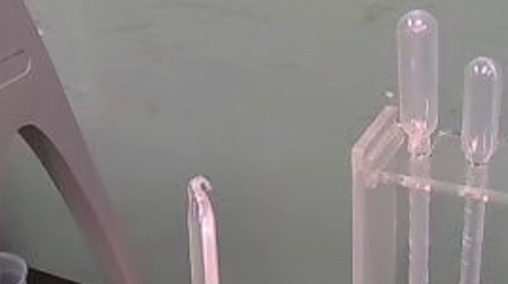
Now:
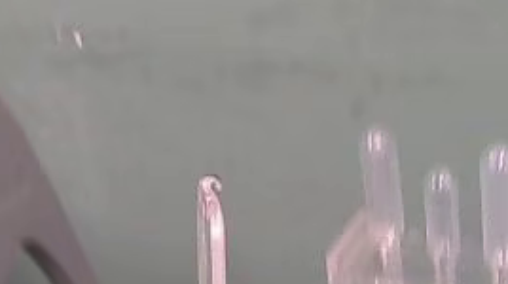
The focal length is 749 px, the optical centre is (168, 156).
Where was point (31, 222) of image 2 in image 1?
[31, 107]
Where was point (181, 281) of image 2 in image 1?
[175, 190]
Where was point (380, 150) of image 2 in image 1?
[420, 30]
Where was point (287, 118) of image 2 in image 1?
[296, 22]
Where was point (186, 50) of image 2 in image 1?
out of view
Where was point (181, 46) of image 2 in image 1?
out of view
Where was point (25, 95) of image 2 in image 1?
out of view
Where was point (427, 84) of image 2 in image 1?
out of view
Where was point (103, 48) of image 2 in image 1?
out of view
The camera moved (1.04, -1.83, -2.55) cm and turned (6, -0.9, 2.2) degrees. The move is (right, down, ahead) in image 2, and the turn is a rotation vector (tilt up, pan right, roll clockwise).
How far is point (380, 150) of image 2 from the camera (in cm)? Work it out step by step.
Match in image 1: (420, 30)
Lens distortion: small
Without the rotation = (420, 30) rotated by (-6, 0.9, -2.2) degrees = (426, 99)
Disparity in y = 99 - 150 = -51 px
Pixels from centre = 99 - 156 = -57 px
Depth = (focal length * move down - pixels from centre * move ahead) / disparity = (749 * (-1.83) - (-57) * (-2.55)) / (-51) = (-1370.67 - 145.35) / (-51) = -1516.02 / (-51) = 29.7 cm
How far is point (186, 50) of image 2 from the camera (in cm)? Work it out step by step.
Match in image 1: out of view, so can't triangulate
Depth: about 72.4 cm
